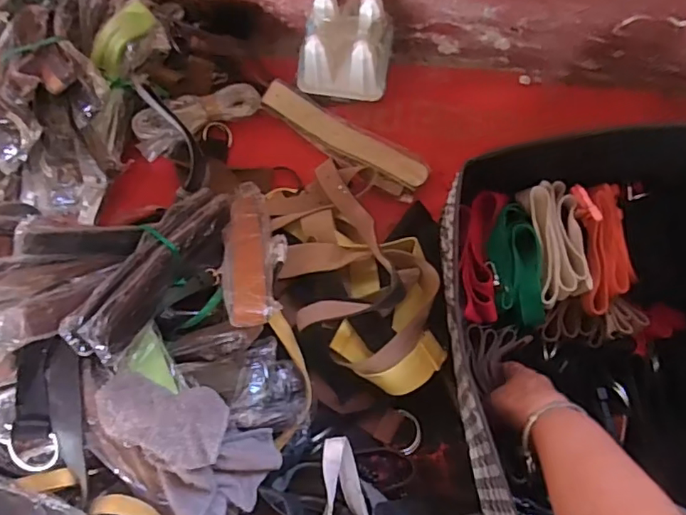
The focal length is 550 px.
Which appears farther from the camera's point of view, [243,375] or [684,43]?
[684,43]

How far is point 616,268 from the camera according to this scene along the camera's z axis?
2.088ft

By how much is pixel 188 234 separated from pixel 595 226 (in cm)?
47.2

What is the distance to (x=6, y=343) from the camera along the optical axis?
0.51 metres

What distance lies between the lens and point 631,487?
379 mm

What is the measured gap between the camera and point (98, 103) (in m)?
0.67

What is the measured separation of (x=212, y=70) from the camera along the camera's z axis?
78.8cm

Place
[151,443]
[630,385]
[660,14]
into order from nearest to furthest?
[151,443], [630,385], [660,14]

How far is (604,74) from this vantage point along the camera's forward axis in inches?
32.33

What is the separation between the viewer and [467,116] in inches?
31.66

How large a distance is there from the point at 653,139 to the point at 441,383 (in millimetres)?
379

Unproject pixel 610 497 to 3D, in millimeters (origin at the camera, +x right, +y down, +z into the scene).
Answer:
(186, 167, 382)

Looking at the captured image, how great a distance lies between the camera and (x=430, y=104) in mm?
811

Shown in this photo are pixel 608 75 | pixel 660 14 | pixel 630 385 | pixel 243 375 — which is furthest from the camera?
pixel 608 75

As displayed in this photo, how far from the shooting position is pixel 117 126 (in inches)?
29.29

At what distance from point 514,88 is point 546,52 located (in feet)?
0.21

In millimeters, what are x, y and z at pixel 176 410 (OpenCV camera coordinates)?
(-146, 134, 481)

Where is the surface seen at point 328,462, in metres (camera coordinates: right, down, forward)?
(-0.015, 0.206, 0.551)

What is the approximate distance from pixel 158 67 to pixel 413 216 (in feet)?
1.31

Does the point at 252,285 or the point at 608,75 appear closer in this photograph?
the point at 252,285

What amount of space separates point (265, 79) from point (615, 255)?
1.723ft

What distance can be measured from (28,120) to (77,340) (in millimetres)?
308

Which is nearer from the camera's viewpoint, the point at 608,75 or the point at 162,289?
the point at 162,289
